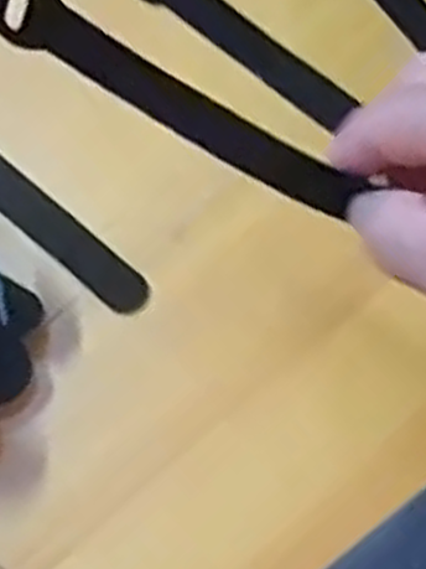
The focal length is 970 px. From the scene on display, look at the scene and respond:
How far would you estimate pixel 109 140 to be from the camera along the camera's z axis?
792mm

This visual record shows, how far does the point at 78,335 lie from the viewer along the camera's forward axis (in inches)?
15.34

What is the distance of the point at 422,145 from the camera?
274 millimetres

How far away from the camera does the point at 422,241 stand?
27.1cm

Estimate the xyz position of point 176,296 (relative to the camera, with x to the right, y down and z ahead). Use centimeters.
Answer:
(-1.4, 0.5, 39.3)

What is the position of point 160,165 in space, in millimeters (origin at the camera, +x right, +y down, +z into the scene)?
(-40, -91, 783)

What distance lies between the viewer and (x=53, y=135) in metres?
0.789

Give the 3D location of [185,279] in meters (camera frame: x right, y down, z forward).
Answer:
(-0.011, -0.001, 0.394)

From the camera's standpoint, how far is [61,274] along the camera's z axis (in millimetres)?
401

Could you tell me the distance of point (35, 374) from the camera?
382 mm

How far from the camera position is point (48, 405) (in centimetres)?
37.9

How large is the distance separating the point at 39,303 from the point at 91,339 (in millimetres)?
26

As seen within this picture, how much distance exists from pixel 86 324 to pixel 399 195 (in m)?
0.155

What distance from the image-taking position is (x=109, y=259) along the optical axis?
1.324 feet
